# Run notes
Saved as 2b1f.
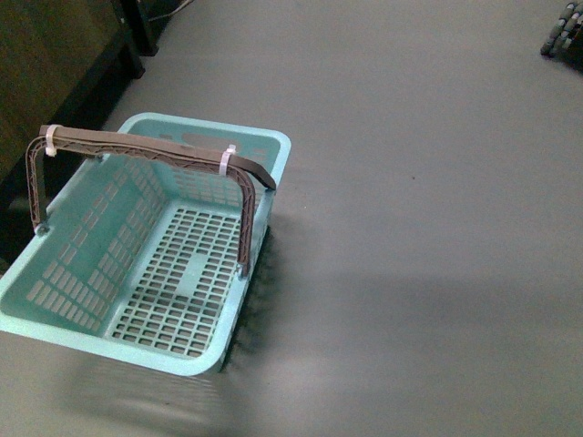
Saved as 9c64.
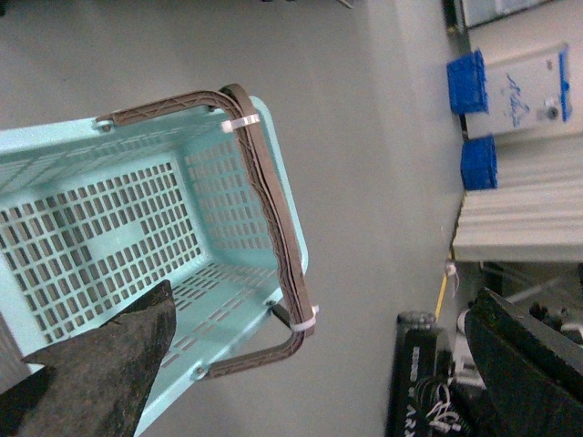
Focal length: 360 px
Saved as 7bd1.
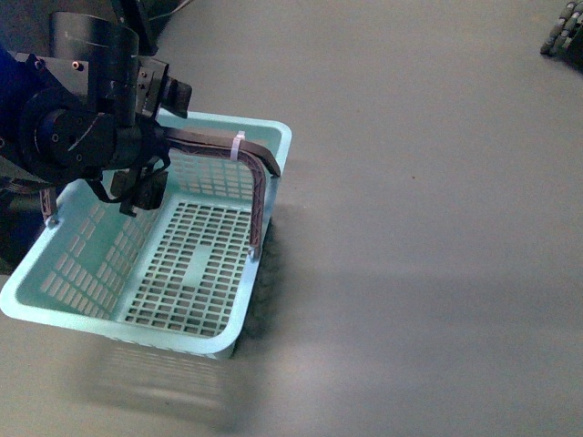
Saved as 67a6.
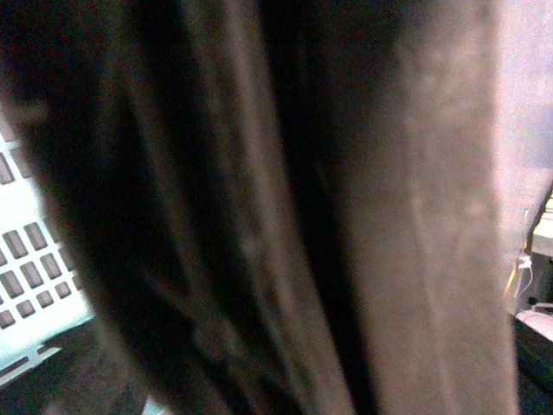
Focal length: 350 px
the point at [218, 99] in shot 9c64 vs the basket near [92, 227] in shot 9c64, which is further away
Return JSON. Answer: {"answer": "basket near [92, 227] in shot 9c64"}
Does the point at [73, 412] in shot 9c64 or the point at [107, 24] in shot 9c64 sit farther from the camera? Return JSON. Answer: {"answer": "point at [107, 24] in shot 9c64"}
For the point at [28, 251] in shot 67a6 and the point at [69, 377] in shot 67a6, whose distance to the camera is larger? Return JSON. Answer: {"answer": "point at [28, 251] in shot 67a6"}
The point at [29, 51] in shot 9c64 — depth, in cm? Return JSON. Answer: {"answer_cm": 45.2}
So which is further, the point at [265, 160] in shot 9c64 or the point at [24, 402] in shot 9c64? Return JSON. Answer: {"answer": "point at [265, 160] in shot 9c64"}
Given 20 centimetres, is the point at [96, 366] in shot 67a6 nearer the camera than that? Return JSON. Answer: {"answer": true}
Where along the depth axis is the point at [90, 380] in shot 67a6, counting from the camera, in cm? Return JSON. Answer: {"answer_cm": 7.1}
